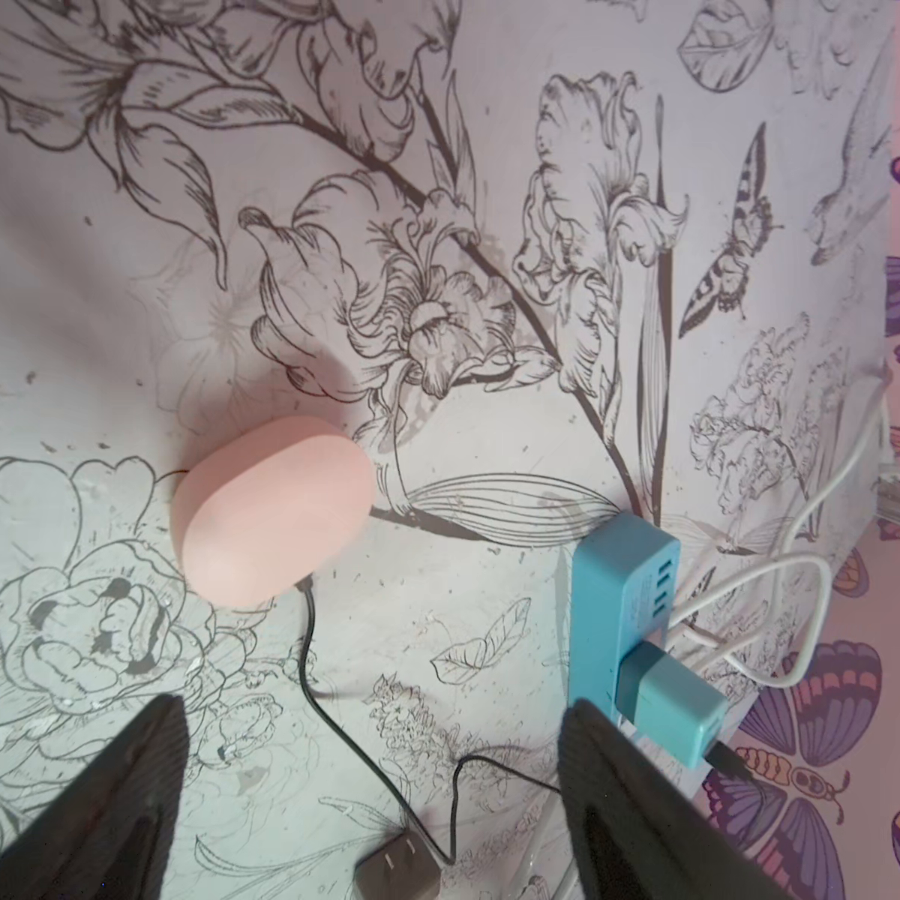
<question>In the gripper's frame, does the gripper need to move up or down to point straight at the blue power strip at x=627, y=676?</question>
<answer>Down</answer>
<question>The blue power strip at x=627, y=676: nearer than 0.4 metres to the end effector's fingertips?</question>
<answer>Yes</answer>
